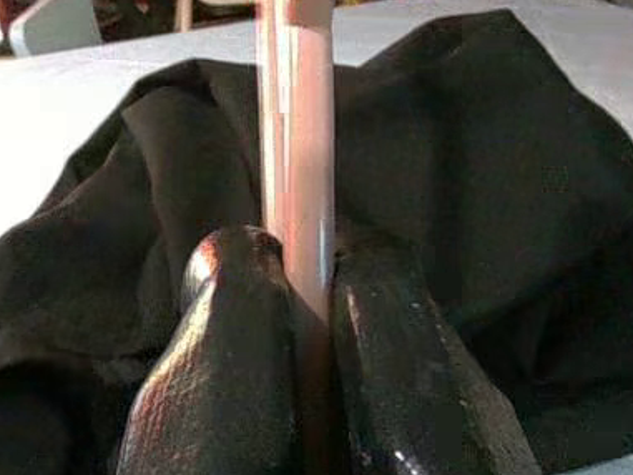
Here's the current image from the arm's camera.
Question: Say how far pixel (135, 50) is from pixel (248, 269). Measure in centimetres.
Answer: About 67.9 cm.

Question: Check whether the distance from the camera to pixel (442, 55) exceeds 39 cm.
Answer: No

Question: From the camera, how far is pixel (135, 50) in centimetres?
Answer: 70.0 cm.

Question: Okay, pixel (248, 269) versus pixel (392, 142): which one's closer to the camera?
Answer: Pixel (248, 269).

Question: camera to pixel (467, 150) distance pls
Measure in centimetres.
Answer: Around 24.7 cm.

Question: Assess if pixel (186, 85) is at a larger distance from the camera than pixel (421, 160).
Answer: Yes

Question: If you stretched a string from pixel (421, 160) straight to pixel (186, 85), how long would it be in centimetres?
Answer: Close to 12.1 cm.

